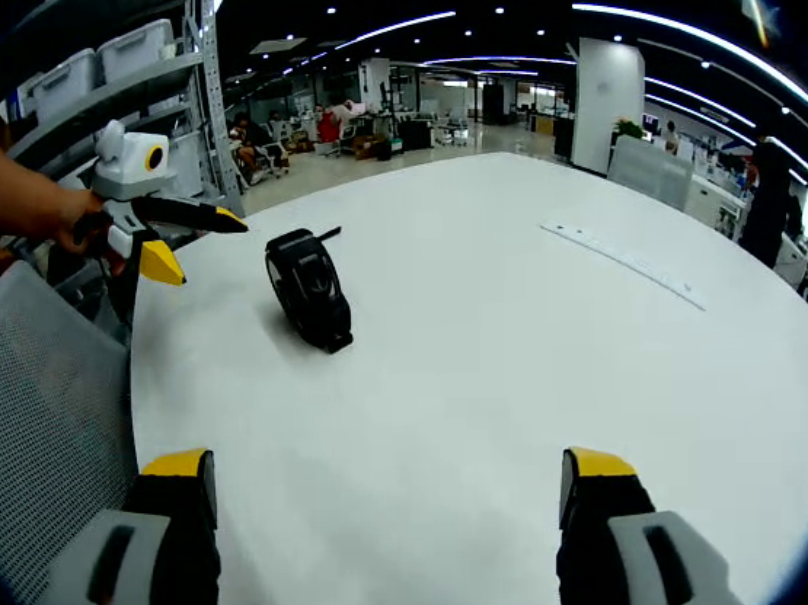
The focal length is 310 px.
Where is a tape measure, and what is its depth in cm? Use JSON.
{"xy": [309, 290], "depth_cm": 23.2}
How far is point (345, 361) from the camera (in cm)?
24.6
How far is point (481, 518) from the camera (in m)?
0.14
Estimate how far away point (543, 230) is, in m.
0.42
